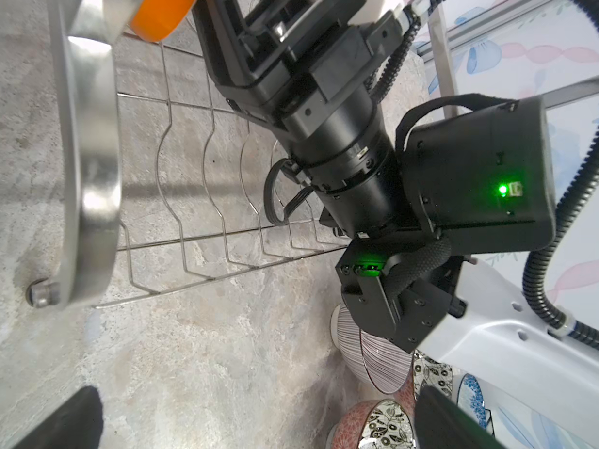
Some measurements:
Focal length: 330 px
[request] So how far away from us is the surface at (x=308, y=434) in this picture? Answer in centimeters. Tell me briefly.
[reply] Close to 33.5 centimeters.
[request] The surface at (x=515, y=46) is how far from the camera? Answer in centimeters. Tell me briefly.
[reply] Roughly 67.4 centimeters.
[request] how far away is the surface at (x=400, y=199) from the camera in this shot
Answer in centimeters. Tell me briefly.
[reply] That's 20.0 centimeters.
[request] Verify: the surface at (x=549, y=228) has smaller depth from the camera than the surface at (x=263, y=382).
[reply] Yes.
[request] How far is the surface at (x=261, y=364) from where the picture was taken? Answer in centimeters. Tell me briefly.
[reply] The camera is 30.0 centimeters from the surface at (x=261, y=364).
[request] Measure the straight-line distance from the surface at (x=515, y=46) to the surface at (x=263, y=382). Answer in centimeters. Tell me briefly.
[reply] ~74.0 centimeters
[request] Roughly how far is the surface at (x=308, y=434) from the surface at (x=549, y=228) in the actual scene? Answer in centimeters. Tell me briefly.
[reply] Around 28.3 centimeters, point to point.
